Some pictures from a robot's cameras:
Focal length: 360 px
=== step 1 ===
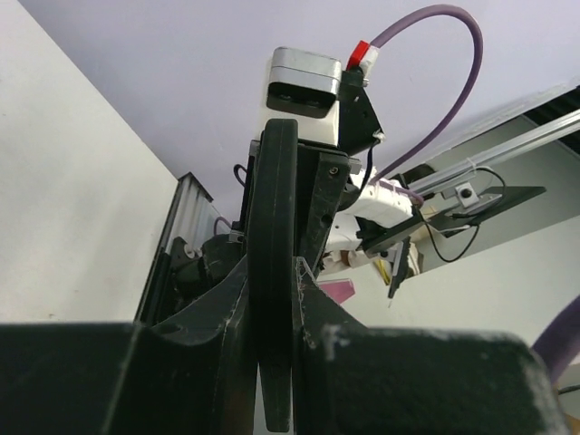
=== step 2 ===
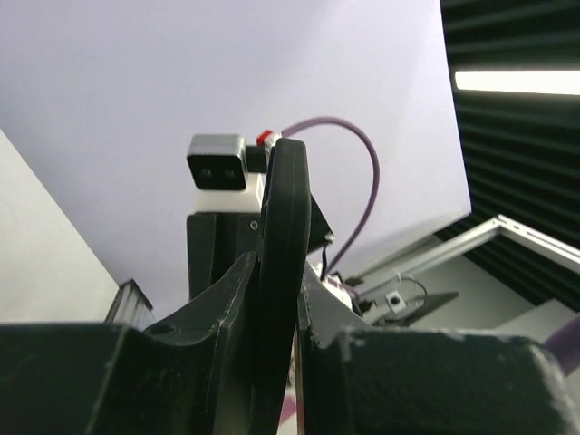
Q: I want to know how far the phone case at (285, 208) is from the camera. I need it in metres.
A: 0.094 metres
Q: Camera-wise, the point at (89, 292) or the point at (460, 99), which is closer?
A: The point at (89, 292)
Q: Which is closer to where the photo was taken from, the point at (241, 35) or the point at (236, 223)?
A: The point at (236, 223)
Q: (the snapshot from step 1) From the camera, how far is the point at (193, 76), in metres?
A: 0.688 metres
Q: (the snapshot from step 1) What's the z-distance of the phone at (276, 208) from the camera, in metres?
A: 0.097 metres
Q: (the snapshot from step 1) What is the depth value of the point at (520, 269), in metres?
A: 2.258 metres
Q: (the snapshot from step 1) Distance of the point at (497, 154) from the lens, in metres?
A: 0.795 metres
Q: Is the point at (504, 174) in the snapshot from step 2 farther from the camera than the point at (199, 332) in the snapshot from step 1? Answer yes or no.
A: Yes
